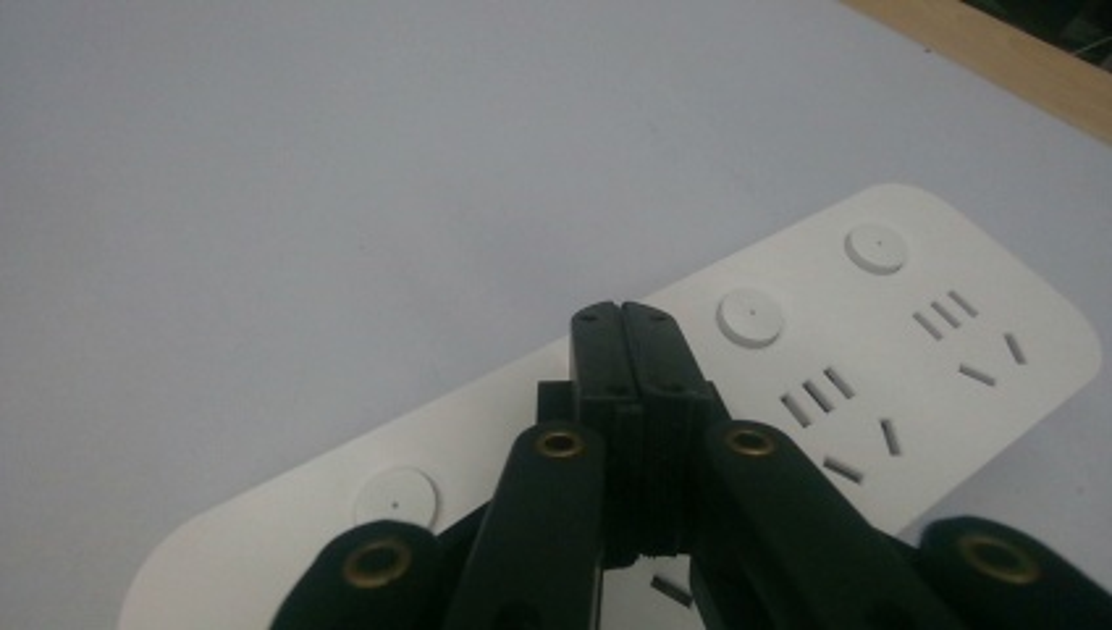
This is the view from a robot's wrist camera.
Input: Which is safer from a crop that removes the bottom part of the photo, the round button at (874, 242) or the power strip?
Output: the round button
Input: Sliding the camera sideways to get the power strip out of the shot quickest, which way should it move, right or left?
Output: left
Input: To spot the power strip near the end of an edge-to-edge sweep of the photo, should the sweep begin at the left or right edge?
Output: left
